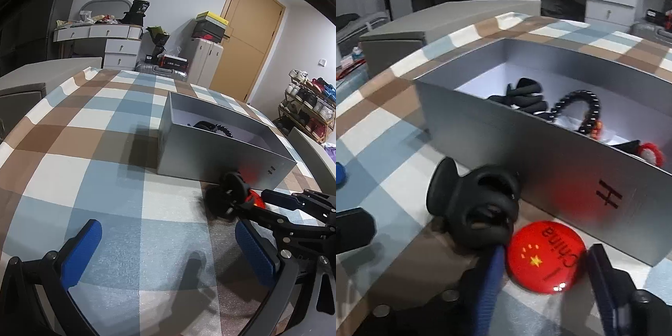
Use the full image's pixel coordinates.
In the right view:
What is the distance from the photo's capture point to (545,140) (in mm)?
105

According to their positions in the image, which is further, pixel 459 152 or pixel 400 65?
pixel 400 65

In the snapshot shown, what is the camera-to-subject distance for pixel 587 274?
0.371 feet

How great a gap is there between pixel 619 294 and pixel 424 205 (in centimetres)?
13.2

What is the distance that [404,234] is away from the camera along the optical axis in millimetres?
144

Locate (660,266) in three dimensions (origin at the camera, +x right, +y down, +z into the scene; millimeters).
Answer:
(87, 56, 107)

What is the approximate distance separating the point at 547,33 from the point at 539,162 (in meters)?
0.407

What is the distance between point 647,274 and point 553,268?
54 mm

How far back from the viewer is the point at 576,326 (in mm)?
95

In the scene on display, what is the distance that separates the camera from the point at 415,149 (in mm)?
202

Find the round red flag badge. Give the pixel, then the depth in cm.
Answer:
(545,256), 11.6 cm

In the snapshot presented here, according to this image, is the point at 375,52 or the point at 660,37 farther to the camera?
the point at 660,37

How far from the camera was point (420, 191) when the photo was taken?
0.168 metres

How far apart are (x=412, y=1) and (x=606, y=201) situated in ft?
10.170

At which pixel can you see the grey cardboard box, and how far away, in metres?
[580,165], 0.100 metres

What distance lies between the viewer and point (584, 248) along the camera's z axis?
119 mm

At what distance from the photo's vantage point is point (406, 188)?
0.172 metres

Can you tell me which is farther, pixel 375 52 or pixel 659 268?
pixel 375 52

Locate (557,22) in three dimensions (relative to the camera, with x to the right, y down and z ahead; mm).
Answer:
(108, -345, 481)
